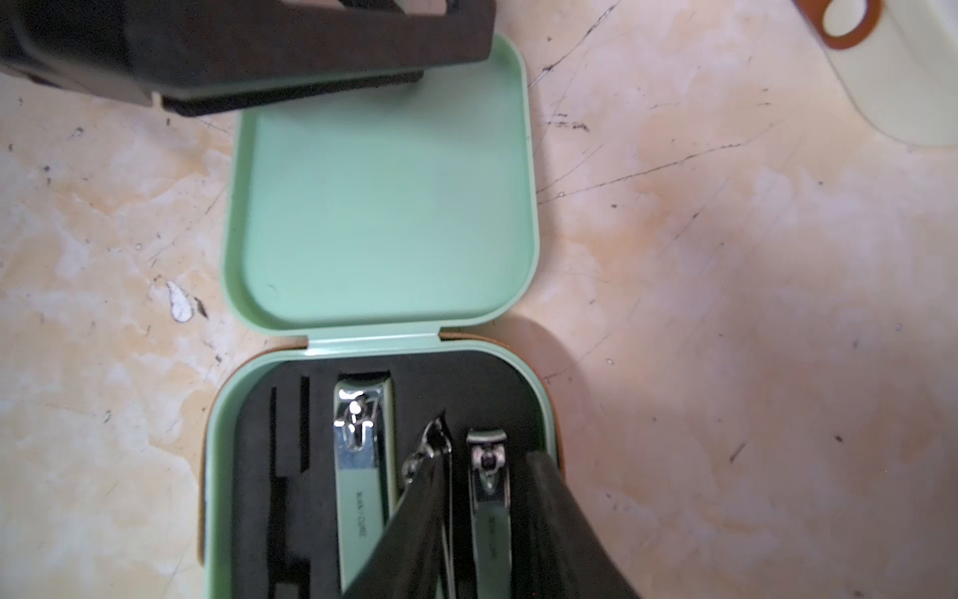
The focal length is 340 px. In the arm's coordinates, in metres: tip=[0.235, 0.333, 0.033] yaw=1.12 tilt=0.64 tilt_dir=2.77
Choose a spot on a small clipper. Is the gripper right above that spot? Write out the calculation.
Small clipper: at (489, 497)
Where the gripper would land: (483, 474)
Error right in the picture ~ 0.001 m
Error up in the picture ~ -0.007 m
Picture right, in the arm's axes = (cos(yaw), sin(yaw)) = (cos(1.12), sin(1.12)) = (0.436, 0.900)
Picture up, in the arm's axes = (-sin(yaw), cos(yaw)) = (-0.900, 0.436)
Move = error right * picture right + error up * picture up = 0.001 * (0.436, 0.900) + (-0.007) * (-0.900, 0.436) = (0.007, -0.002) m
Goal = tip + move = (0.235, 0.333) + (0.007, -0.002) = (0.242, 0.331) m
Length of the move = sqrt(0.007**2 + (-0.002)**2) = 0.007 m
Lined up (within 0.02 m)? 0.007 < 0.02, so yes
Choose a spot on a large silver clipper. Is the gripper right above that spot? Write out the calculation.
Large silver clipper: at (360, 466)
Where the gripper would land: (483, 474)
Error right in the picture ~ -0.039 m
Error up in the picture ~ 0.002 m
Picture right, in the arm's axes = (cos(yaw), sin(yaw)) = (cos(1.12), sin(1.12)) = (0.436, 0.900)
Picture up, in the arm's axes = (-sin(yaw), cos(yaw)) = (-0.900, 0.436)
Move = error right * picture right + error up * picture up = -0.039 * (0.436, 0.900) + 0.002 * (-0.900, 0.436) = (-0.019, -0.034) m
Goal = tip + move = (0.235, 0.333) + (-0.019, -0.034) = (0.216, 0.299) m
Length of the move = sqrt((-0.019)**2 + (-0.034)**2) = 0.039 m
Lined up (within 0.02 m)? 0.039 >= 0.02, so no
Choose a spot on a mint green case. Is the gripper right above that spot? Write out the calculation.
Mint green case: at (382, 207)
Where the gripper would land: (483, 474)
Error right in the picture ~ -0.037 m
Error up in the picture ~ 0.083 m
Picture right, in the arm's axes = (cos(yaw), sin(yaw)) = (cos(1.12), sin(1.12)) = (0.436, 0.900)
Picture up, in the arm's axes = (-sin(yaw), cos(yaw)) = (-0.900, 0.436)
Move = error right * picture right + error up * picture up = -0.037 * (0.436, 0.900) + 0.083 * (-0.900, 0.436) = (-0.091, 0.003) m
Goal = tip + move = (0.235, 0.333) + (-0.091, 0.003) = (0.144, 0.336) m
Length of the move = sqrt((-0.091)**2 + 0.003**2) = 0.091 m
Lined up (within 0.02 m)? 0.091 >= 0.02, so no
